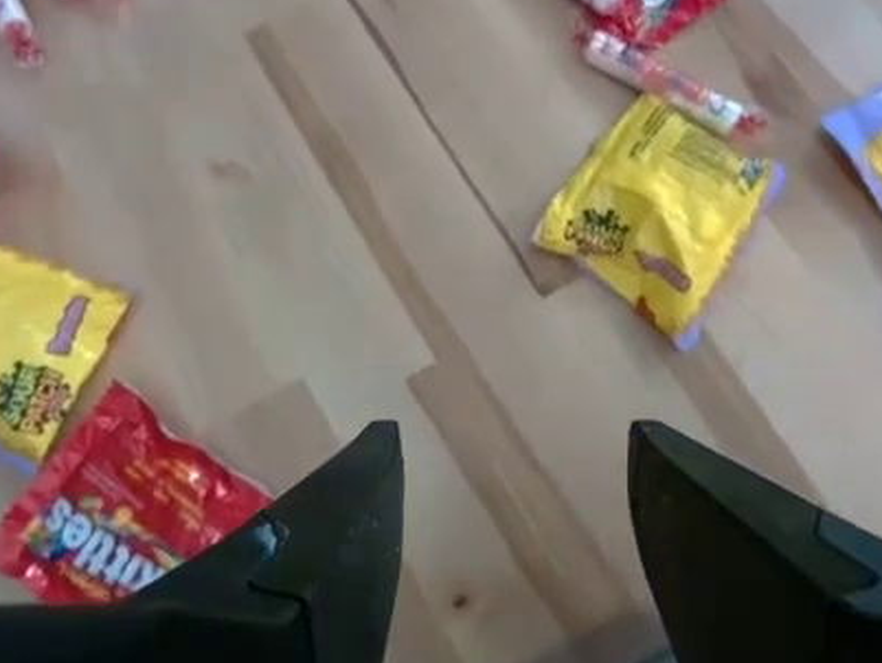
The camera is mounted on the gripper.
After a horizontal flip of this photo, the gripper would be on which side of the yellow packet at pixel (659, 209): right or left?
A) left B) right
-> B
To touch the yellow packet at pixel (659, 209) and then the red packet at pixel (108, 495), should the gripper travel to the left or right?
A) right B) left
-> B
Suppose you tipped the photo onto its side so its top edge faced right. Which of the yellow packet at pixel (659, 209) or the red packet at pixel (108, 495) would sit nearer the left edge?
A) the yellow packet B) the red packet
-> B
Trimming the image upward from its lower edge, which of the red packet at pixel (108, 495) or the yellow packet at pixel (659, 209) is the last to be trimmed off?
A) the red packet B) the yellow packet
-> B
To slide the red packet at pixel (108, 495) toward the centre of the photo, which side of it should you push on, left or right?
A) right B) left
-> B
